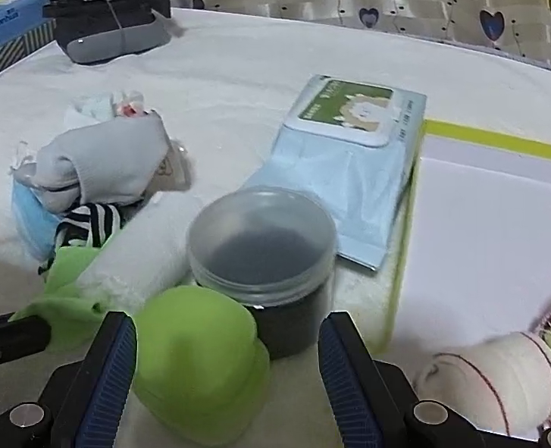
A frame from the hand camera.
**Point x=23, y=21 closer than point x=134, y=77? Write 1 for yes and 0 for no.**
0

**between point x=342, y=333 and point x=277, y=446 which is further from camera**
Point x=277, y=446 is the more distant one.

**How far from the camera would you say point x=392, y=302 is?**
Estimated at 25.0 cm.

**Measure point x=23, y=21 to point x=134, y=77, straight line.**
They're about 27.7 cm apart.

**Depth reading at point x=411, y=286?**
Somewhere near 26.2 cm.

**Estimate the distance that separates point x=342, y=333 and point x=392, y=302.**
That's roughly 14.9 cm.

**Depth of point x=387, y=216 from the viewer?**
The depth is 24.4 cm.

